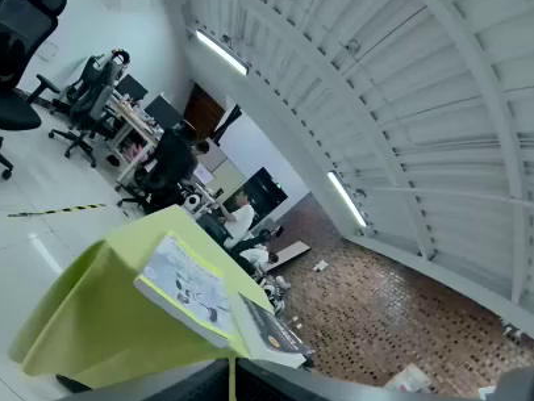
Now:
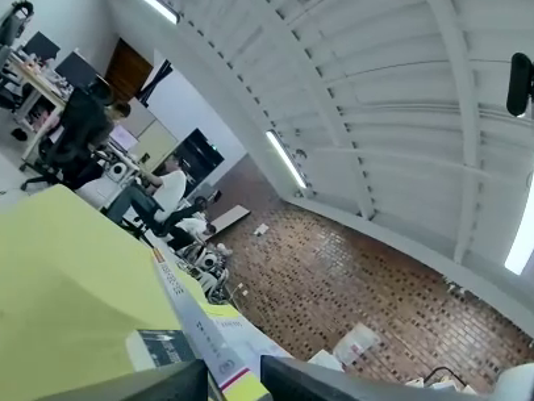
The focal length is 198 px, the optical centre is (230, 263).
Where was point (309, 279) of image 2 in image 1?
[365, 317]
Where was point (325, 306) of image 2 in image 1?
[379, 346]
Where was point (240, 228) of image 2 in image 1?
[299, 263]
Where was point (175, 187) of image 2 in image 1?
[243, 219]
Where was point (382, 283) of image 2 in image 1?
[438, 325]
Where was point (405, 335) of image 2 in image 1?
[457, 380]
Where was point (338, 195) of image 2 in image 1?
[399, 234]
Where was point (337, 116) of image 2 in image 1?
[393, 157]
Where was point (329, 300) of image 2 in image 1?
[383, 340]
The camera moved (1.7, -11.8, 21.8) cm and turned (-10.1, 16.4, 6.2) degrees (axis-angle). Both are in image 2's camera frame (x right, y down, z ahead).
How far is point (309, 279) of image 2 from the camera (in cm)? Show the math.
Same point in image 1: (365, 317)
Lens distortion: too large to triangulate
Depth by eye ≈ 295.9 cm
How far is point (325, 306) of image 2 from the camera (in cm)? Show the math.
Same point in image 1: (379, 346)
Lens distortion: too large to triangulate
Depth by eye ≈ 253.5 cm
